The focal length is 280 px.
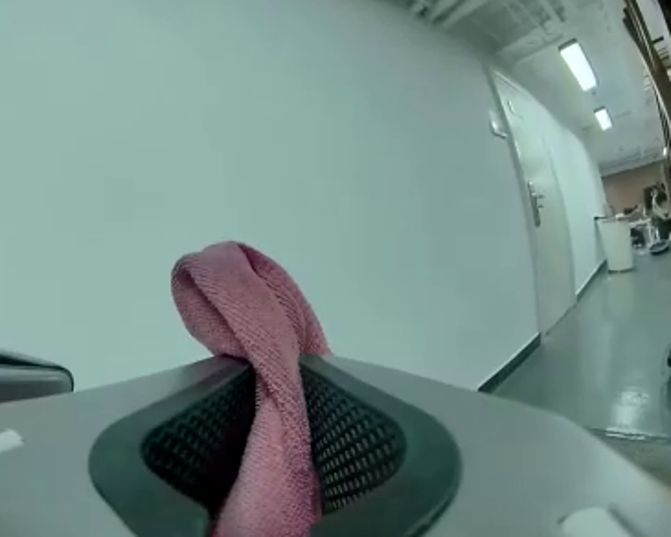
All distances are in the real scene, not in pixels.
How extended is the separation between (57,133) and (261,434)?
81.2 centimetres

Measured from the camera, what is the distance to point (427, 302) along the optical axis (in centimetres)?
107.3

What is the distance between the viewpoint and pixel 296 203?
0.78 metres

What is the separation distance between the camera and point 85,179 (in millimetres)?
467

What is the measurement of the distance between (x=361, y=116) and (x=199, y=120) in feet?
1.95

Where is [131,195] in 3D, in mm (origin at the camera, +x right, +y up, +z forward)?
(-484, 161, 533)

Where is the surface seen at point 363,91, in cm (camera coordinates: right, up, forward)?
(13.2, 68.4, 95.7)

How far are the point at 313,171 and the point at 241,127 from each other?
0.842 ft

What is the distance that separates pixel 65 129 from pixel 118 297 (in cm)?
45.0

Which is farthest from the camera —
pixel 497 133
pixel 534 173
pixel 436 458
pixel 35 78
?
pixel 534 173

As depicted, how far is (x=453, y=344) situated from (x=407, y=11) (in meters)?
1.79

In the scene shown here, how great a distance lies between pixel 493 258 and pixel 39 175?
5.935 ft

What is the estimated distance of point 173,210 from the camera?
1.942 feet

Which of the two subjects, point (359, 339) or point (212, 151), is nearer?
point (212, 151)

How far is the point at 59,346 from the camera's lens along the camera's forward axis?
0.44 metres

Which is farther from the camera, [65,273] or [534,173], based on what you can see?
[534,173]

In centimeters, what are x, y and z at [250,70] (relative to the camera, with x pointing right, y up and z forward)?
(-25.0, 62.1, 70.5)

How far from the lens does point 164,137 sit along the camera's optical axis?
1.874 ft

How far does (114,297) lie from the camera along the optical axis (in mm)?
516

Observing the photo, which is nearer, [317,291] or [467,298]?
[317,291]

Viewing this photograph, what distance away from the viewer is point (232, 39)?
66.7cm

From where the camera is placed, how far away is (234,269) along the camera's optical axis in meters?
0.10

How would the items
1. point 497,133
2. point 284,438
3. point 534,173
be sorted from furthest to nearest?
point 534,173 → point 497,133 → point 284,438
